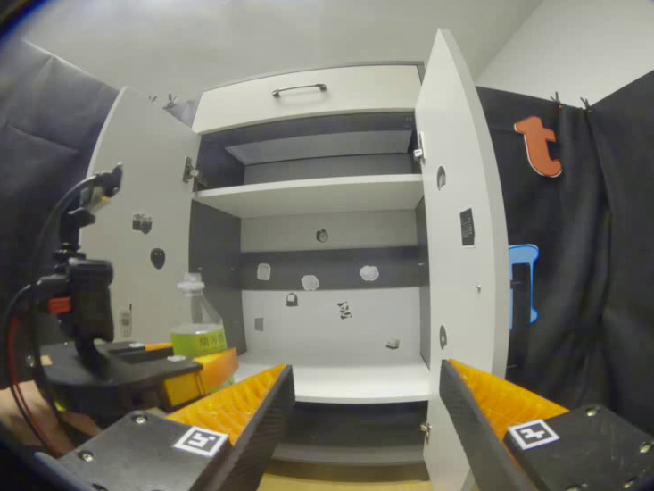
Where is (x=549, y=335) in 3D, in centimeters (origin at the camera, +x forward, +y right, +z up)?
(66.8, 70.1, -33.0)

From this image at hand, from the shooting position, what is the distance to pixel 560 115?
716 mm

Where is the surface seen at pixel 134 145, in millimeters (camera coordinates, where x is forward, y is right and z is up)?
(351, -312, 178)

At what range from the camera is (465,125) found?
23.0 cm

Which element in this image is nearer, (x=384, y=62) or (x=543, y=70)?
(x=384, y=62)

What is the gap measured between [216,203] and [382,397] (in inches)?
22.09

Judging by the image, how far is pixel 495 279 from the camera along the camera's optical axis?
0.636 feet

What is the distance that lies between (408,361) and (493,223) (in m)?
0.537

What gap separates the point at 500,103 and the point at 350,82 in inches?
25.64

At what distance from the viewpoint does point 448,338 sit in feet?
1.051

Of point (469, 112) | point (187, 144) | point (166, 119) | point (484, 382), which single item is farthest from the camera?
point (187, 144)

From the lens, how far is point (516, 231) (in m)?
0.720

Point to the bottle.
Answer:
[197, 327]

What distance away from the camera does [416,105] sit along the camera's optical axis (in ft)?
1.514

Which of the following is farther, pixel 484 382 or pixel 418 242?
pixel 418 242

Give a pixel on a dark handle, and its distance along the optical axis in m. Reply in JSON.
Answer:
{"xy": [299, 89], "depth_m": 0.525}

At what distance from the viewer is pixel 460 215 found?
10.83 inches

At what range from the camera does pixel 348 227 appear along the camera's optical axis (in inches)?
27.60

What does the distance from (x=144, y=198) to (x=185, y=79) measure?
2.232 m
